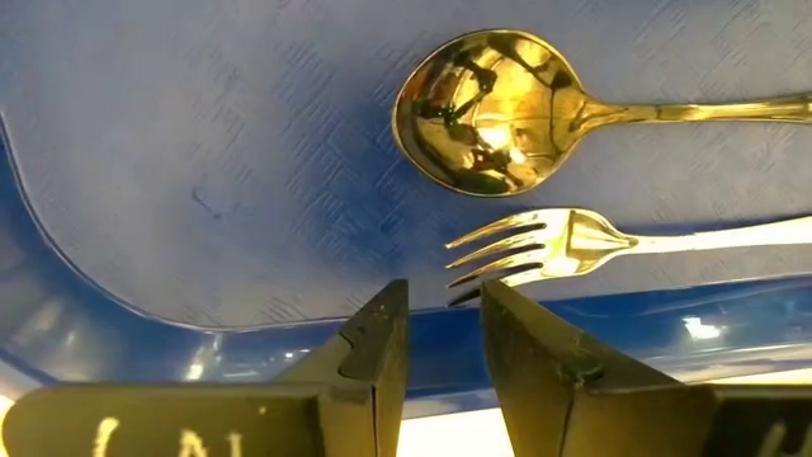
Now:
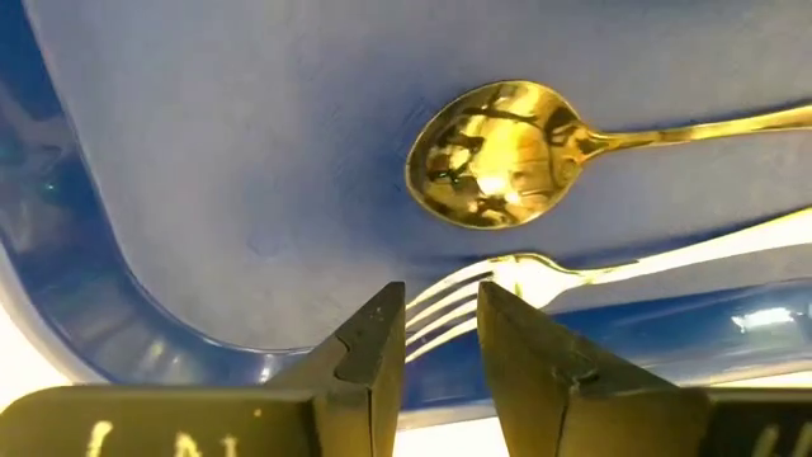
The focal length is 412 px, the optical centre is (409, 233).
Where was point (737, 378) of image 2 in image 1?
[719, 377]
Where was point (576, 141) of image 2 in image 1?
[577, 105]
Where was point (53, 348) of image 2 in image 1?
out of view
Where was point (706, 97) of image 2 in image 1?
[704, 78]
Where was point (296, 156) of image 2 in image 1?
[261, 94]
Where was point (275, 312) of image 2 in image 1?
[220, 281]
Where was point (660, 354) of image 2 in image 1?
[644, 349]
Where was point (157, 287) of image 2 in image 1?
[72, 241]
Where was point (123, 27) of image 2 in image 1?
out of view
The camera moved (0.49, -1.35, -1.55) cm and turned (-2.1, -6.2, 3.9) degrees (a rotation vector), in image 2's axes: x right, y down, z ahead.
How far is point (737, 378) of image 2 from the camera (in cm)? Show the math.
Match in image 1: (719, 377)
Lens distortion: small
Corrected for the turn = (719, 377) rotated by (2.1, 6.2, -3.9) degrees = (801, 348)
Parallax in x = 801 - 737 = 64 px
Pixels from centre = 801 - 409 = 392 px
Depth = (focal length * move right - pixels from centre * move ahead) / parallax = (412 * 0.49 - 392 * (-1.55)) / 64 = (201.88 - (-607.6)) / 64 = 809.48 / 64 = 12.6 cm
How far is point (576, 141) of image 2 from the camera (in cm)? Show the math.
Match in image 1: (577, 105)
Lens distortion: small
Corrected for the turn = (577, 105) rotated by (2.1, 6.2, -3.9) degrees = (624, 68)
Parallax in y = 68 - 141 = -73 px
Pixels from centre = 68 - 233 = -165 px
Depth = (focal length * move down - pixels from centre * move ahead) / parallax = (412 * (-1.35) - (-165) * (-1.55)) / (-73) = (-556.2 - 255.75) / (-73) = -811.95 / (-73) = 11.1 cm
